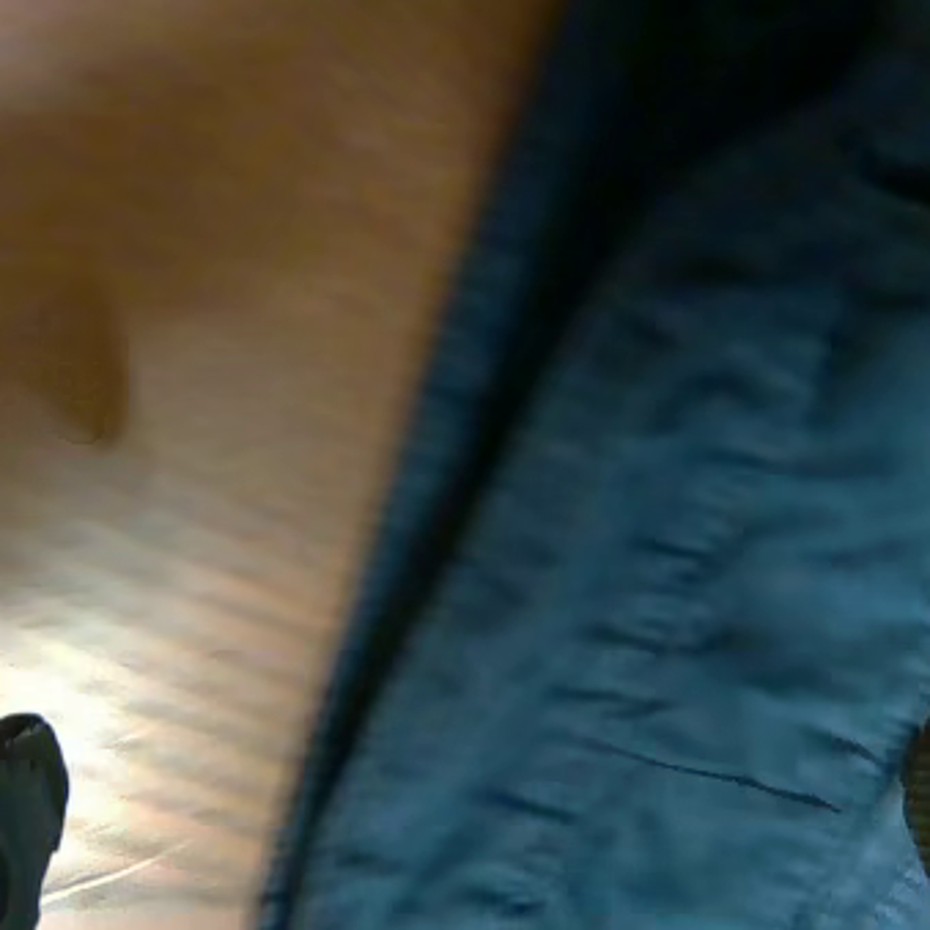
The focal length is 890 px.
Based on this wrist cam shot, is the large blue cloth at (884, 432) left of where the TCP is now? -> No.
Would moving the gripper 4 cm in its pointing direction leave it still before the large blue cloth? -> Yes.
